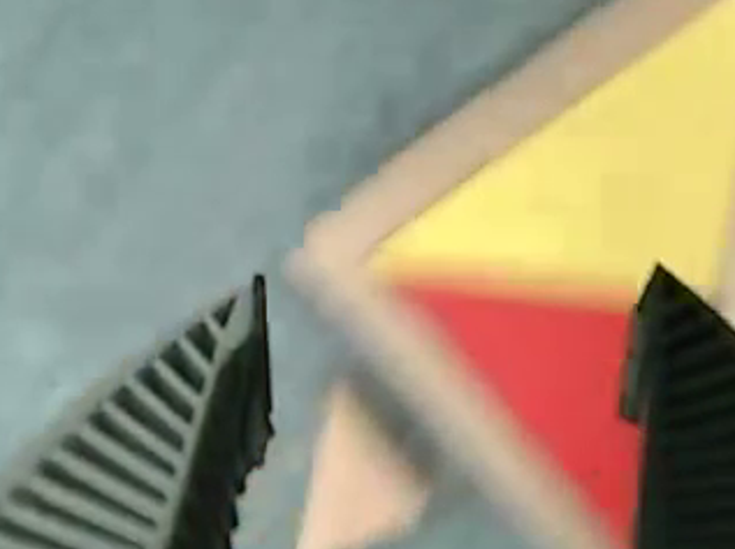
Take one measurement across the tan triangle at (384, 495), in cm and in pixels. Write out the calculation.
Real span ≈ 2.6 cm
Endpoints: (311, 481), (424, 504)
Span in the image = √((424 − 311)² + (504 − 481)²) = 115 px
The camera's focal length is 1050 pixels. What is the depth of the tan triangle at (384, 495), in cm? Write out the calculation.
Distance from the camera = focal length × real span ÷ span in the image = 1050 × 2.6 ÷ 115 = 23.7 cm
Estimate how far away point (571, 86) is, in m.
0.200
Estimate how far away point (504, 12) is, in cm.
20.6
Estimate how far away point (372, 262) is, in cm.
20.7
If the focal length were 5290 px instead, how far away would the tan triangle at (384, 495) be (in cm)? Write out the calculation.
Distance from the camera = focal length × real span ÷ span in the image = 5290 × 2.6 ÷ 115 = 119.6 cm
